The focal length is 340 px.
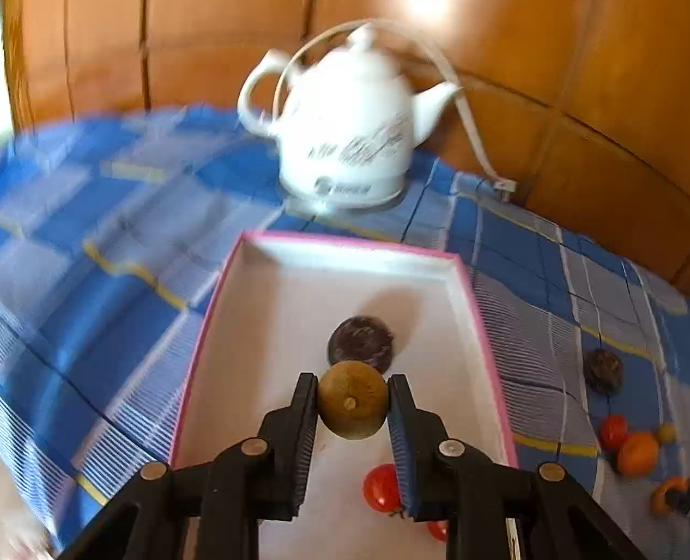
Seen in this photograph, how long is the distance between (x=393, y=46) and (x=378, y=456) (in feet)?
1.621

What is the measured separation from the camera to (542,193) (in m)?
0.453

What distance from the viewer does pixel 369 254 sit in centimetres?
28.0

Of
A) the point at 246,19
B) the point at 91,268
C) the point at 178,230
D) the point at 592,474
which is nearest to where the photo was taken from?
the point at 592,474

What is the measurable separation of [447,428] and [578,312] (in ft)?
0.759

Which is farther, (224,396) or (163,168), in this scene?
(163,168)

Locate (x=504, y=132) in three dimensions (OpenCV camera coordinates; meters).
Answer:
(0.234, -0.220, 0.420)

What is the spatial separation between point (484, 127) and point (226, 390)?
0.468m

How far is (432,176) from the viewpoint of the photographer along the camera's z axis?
46.4cm

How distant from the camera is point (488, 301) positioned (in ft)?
0.927

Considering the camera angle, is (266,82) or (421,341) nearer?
(421,341)

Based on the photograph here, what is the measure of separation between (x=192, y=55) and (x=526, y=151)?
60.7cm

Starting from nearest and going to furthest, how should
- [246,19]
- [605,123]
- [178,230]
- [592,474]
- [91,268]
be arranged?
[592,474], [91,268], [178,230], [605,123], [246,19]

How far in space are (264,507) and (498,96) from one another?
0.512 meters

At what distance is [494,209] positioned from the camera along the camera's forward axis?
16.62 inches

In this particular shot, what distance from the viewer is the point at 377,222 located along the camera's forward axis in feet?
1.163

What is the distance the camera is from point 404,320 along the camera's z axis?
0.259 meters

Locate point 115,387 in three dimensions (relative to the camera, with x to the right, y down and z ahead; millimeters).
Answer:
(-158, 71, 182)

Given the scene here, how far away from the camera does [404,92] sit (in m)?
0.302

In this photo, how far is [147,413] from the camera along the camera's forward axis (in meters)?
0.175

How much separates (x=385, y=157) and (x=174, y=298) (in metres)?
0.234

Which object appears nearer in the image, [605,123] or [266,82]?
[605,123]

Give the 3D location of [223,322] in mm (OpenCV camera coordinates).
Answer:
(-86, 29, 224)
